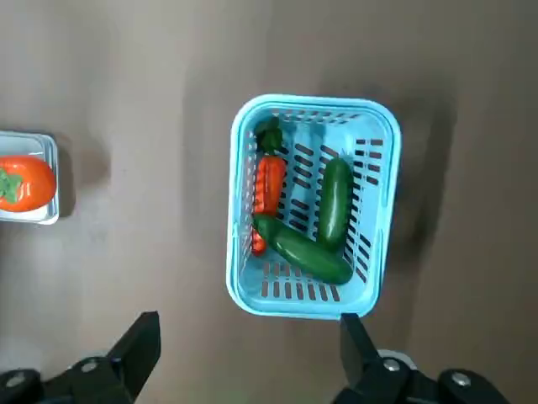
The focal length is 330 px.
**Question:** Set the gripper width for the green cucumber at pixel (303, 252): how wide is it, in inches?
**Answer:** 1.9 inches or so.

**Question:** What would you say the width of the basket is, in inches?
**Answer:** 7.8 inches or so.

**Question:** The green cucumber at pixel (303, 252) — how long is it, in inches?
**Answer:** Probably 6.5 inches.

